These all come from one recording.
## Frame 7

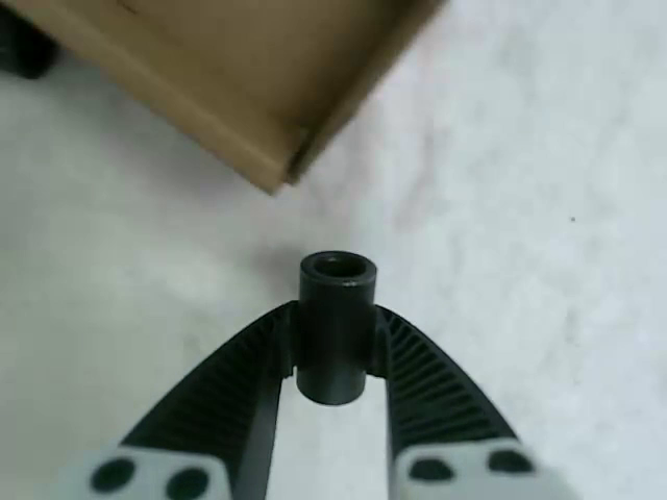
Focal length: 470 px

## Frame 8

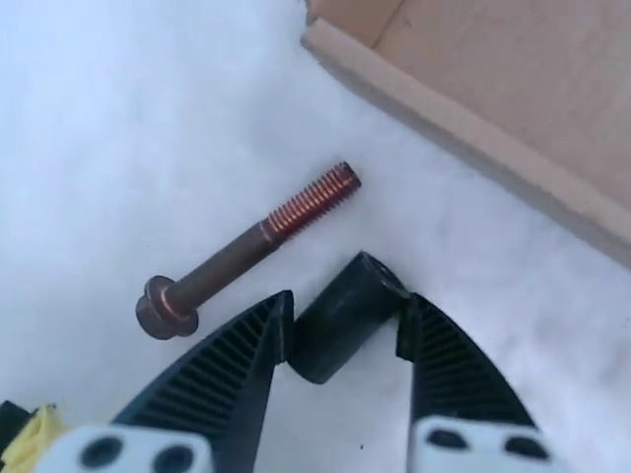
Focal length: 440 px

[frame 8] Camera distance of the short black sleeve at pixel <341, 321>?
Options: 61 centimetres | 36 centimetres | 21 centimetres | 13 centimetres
13 centimetres

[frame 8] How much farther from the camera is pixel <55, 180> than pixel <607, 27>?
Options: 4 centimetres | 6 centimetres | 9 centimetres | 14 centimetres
4 centimetres

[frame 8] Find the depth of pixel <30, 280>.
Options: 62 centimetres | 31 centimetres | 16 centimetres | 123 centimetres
16 centimetres

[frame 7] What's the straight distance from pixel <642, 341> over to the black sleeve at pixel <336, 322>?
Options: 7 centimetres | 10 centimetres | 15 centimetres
10 centimetres

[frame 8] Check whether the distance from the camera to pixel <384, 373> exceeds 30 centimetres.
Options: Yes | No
No

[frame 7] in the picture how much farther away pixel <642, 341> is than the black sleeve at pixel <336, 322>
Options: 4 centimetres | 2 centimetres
4 centimetres

